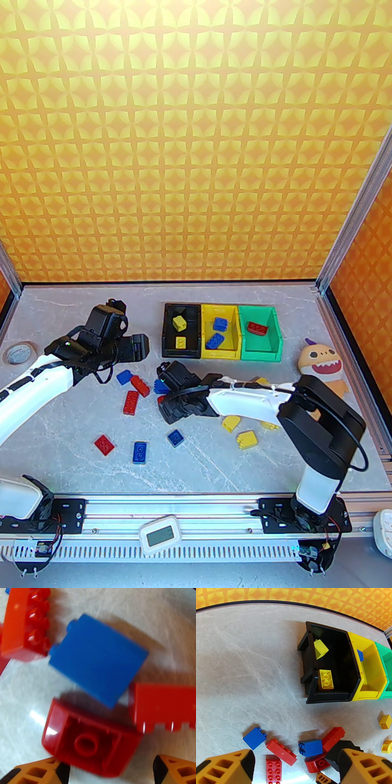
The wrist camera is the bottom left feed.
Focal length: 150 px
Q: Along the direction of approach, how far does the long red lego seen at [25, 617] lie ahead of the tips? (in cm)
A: Approx. 2.0cm.
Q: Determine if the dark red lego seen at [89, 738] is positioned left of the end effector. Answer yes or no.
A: Yes.
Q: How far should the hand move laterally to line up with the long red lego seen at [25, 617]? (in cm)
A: Approximately 5.0cm to the left.
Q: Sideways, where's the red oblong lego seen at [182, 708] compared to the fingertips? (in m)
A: I'd say 0.034m to the right.
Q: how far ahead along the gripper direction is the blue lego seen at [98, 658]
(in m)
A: Approx. 0.006m.
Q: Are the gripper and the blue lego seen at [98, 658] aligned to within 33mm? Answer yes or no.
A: No.
